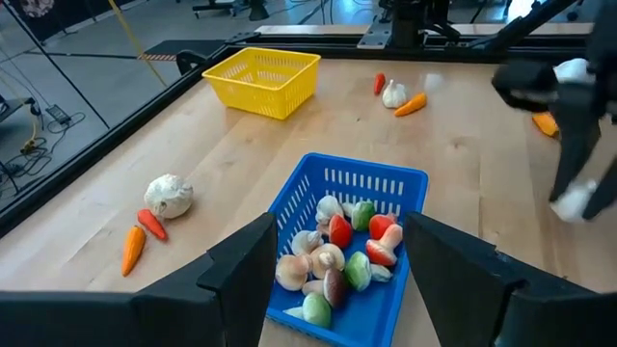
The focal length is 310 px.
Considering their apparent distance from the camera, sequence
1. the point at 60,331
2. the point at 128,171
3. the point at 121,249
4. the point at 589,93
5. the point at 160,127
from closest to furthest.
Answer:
the point at 60,331, the point at 589,93, the point at 121,249, the point at 128,171, the point at 160,127

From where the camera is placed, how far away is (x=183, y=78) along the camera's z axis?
0.589 meters

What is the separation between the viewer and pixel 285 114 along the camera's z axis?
0.452m

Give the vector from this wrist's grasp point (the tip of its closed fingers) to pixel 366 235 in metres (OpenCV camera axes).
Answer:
(0.040, 0.034, 0.174)

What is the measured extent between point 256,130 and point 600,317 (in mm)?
431

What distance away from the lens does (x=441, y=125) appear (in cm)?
39.8

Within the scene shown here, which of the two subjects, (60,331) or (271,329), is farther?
(271,329)

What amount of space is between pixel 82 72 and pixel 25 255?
3.993 metres

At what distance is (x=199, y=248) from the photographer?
12.05 inches

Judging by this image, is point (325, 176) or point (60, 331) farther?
point (325, 176)

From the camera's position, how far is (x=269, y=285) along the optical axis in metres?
0.092

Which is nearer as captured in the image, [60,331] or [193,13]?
[60,331]

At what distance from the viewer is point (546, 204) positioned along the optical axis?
0.945 ft

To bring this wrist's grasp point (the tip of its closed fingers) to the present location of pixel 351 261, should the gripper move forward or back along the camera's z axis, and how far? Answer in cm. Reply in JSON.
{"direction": "forward", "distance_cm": 13.7}

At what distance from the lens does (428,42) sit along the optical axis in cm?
55.9

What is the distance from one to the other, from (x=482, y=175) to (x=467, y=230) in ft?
0.256

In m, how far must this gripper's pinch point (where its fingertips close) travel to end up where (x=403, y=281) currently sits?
0.106

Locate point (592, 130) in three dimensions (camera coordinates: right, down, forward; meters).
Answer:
(0.209, -0.034, 0.230)

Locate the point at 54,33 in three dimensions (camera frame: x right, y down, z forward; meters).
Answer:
(-3.399, -1.904, 4.095)

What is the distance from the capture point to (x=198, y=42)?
3.400 meters

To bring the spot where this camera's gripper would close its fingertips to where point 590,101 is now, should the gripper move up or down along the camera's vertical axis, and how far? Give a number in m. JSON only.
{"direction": "up", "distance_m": 0.073}

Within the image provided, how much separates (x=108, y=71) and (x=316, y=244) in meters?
3.947

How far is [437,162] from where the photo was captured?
349 mm

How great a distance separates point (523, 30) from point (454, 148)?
27.2cm

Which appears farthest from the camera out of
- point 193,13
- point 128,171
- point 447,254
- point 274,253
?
point 193,13

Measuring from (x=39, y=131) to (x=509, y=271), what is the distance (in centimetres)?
335.5

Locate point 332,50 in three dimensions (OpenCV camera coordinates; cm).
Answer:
(4.0, -24.0, 59.2)
